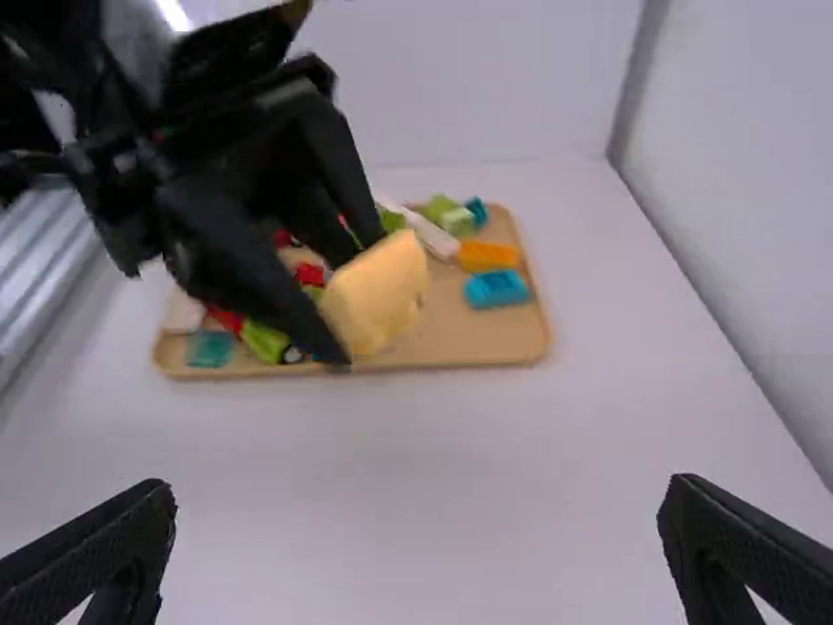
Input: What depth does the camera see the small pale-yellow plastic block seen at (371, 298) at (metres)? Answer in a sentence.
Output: The distance between the lens and the small pale-yellow plastic block seen at (371, 298) is 0.163 m.
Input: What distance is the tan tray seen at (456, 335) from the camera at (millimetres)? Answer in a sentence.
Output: The tan tray seen at (456, 335) appears at a camera distance of 504 mm.
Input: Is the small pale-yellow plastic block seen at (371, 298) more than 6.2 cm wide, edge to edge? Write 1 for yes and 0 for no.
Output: 0
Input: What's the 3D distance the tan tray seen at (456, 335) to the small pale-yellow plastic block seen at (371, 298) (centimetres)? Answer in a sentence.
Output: As the crow flies, the tan tray seen at (456, 335) to the small pale-yellow plastic block seen at (371, 298) is 34.5 cm.
